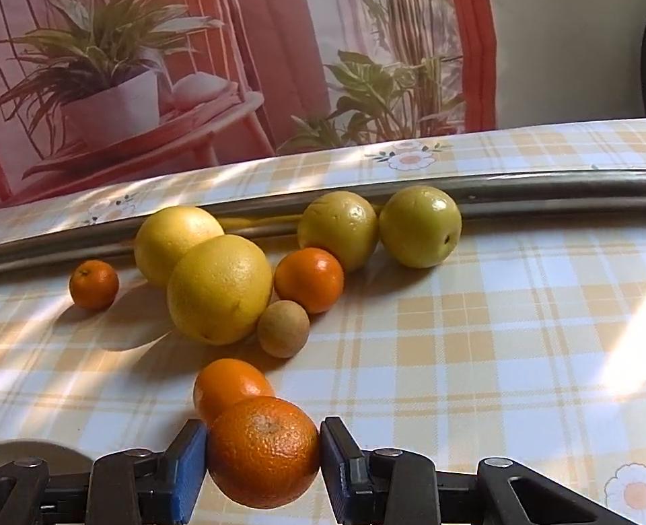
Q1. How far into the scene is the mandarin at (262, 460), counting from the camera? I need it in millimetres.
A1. About 115 millimetres from the camera.

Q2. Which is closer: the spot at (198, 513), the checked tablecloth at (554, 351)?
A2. That would be the spot at (198, 513).

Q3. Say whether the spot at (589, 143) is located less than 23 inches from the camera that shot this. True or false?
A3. True.

